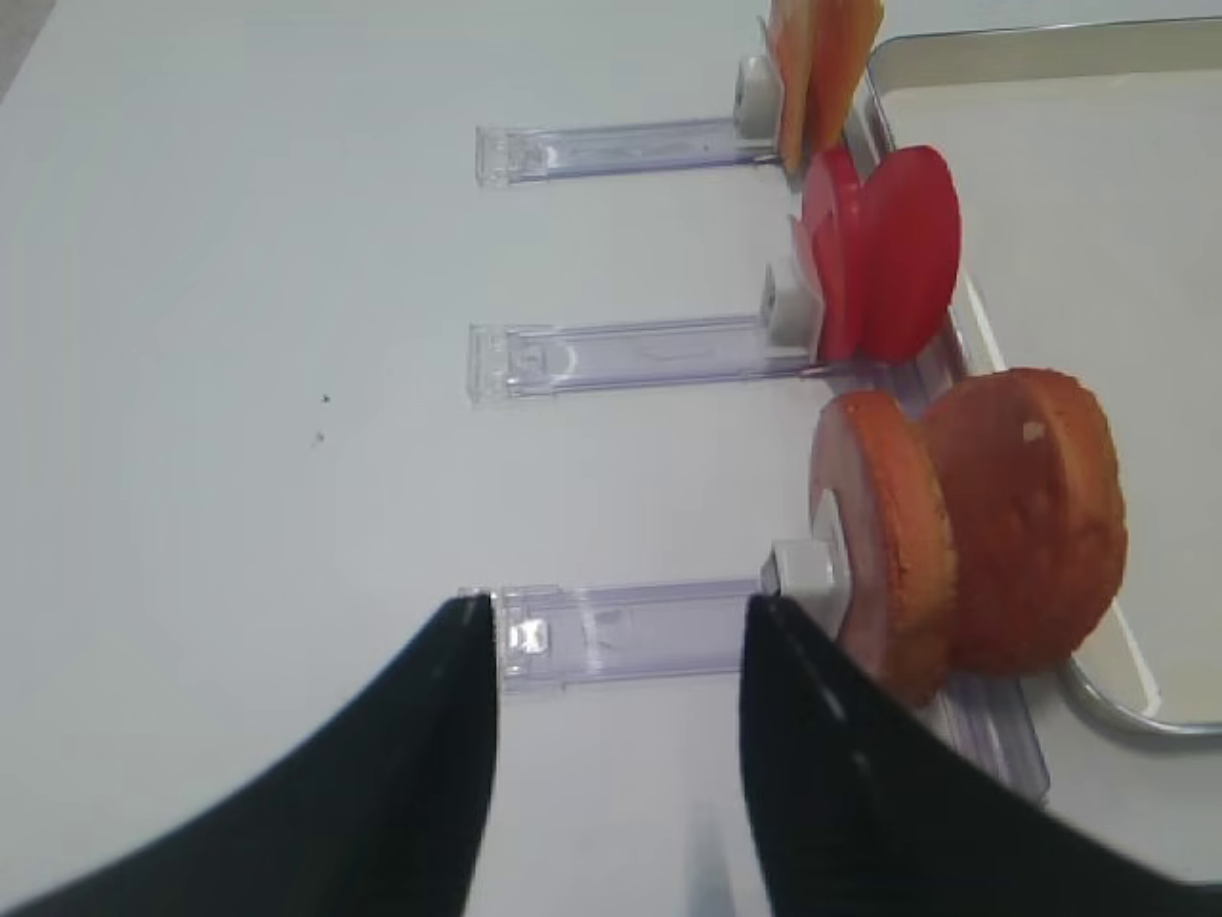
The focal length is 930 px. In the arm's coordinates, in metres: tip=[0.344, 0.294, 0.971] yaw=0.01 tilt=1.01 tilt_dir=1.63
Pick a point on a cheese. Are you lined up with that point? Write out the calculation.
Cheese: at (825, 58)
Going straight down, the gripper lands at: (667, 902)
Gap right in the picture ≈ 0.087 m
Gap up in the picture ≈ 0.323 m
Picture right, in the arm's axes = (cos(yaw), sin(yaw)) = (cos(0.01), sin(0.01)) = (1.000, 0.010)
Picture up, in the arm's axes = (-sin(yaw), cos(yaw)) = (-0.010, 1.000)
Move = gap right × picture right + gap up × picture up = 0.087 × (1.000, 0.010) + 0.323 × (-0.010, 1.000) = (0.084, 0.324) m
Target = tip + move = (0.344, 0.294) + (0.084, 0.324) = (0.428, 0.618) m
Distance to move = √(0.084² + 0.324²) = 0.335 m
Lined up (within 0.02 m)? 0.335 ≥ 0.02, so no
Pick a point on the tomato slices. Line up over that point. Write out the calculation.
Tomato slices: at (890, 249)
Going straight down, the gripper lands at: (667, 902)
Gap right in the picture ≈ 0.092 m
Gap up in the picture ≈ 0.198 m
Picture right, in the arm's axes = (cos(yaw), sin(yaw)) = (cos(0.01), sin(0.01)) = (1.000, 0.010)
Picture up, in the arm's axes = (-sin(yaw), cos(yaw)) = (-0.010, 1.000)
Move = gap right × picture right + gap up × picture up = 0.092 × (1.000, 0.010) + 0.198 × (-0.010, 1.000) = (0.090, 0.199) m
Target = tip + move = (0.344, 0.294) + (0.090, 0.199) = (0.434, 0.493) m
Distance to move = √(0.090² + 0.199²) = 0.218 m
Lined up already (within 0.02 m)? 0.218 ≥ 0.02, so no
